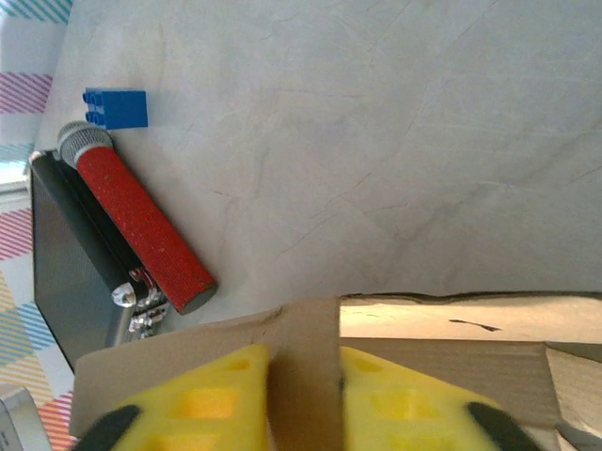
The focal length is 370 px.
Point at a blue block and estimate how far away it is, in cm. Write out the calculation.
Location: (114, 108)
Endpoints: (115, 89), (115, 129)
Span in pixels = 129 − 89 = 40 px
Physical span ≈ 3.2 cm
Depth = focal length × physical span ÷ span in pixels = 370 × 3.2 ÷ 40 = 29.6 cm
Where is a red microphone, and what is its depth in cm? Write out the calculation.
Location: (181, 274)
Endpoints: (117, 227), (153, 200)
Span in pixels = √((153 − 117)² + (227 − 200)²) = 45 px
Physical span ≈ 4.0 cm
Depth = focal length × physical span ÷ span in pixels = 370 × 4.0 ÷ 45 = 32.9 cm
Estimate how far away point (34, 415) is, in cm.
16.7
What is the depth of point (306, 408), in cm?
8.2
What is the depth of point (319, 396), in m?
0.081
